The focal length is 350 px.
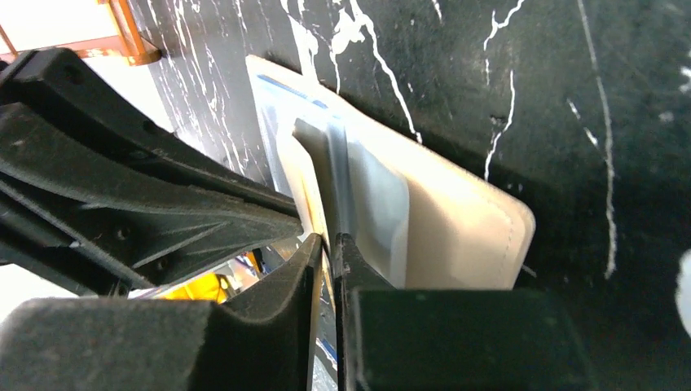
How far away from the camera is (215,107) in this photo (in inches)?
12.06

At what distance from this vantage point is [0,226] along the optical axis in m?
0.13

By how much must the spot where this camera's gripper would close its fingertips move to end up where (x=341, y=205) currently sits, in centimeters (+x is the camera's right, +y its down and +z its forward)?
(0.6, -1.5, 0.6)

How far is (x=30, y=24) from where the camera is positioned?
1.698ft

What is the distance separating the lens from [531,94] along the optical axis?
72 millimetres

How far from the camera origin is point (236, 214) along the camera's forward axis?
0.520 feet

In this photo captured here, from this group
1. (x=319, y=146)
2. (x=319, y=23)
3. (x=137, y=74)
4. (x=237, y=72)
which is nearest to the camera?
(x=319, y=23)

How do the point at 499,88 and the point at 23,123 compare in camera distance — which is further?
the point at 23,123

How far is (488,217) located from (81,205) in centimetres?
14.7

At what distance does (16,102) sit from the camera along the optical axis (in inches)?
4.97

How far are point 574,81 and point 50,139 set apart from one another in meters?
0.15

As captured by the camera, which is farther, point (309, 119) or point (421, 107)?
point (309, 119)

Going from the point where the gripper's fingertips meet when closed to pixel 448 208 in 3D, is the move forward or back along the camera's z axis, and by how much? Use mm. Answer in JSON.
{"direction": "back", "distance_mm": 47}

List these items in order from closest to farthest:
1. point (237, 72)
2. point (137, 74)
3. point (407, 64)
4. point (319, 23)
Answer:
point (407, 64), point (319, 23), point (237, 72), point (137, 74)

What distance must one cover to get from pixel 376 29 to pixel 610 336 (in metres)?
0.10

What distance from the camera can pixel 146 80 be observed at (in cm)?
63.6

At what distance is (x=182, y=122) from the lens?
0.52m

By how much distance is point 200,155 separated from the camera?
0.539 ft

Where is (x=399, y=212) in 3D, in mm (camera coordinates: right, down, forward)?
(18, 4, 122)

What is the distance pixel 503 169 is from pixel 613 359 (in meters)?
0.05

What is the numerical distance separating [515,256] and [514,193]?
0.052ft

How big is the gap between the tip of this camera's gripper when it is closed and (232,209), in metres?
0.04

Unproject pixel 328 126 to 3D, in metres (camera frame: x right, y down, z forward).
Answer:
(-0.007, -0.029, 0.141)

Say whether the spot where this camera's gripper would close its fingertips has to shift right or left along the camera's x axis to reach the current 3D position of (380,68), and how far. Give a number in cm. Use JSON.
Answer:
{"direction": "right", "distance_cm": 1.8}

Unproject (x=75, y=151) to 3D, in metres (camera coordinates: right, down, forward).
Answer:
(-0.097, -0.017, 0.125)

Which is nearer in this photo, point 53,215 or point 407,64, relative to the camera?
point 407,64

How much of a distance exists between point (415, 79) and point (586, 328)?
7.6 centimetres
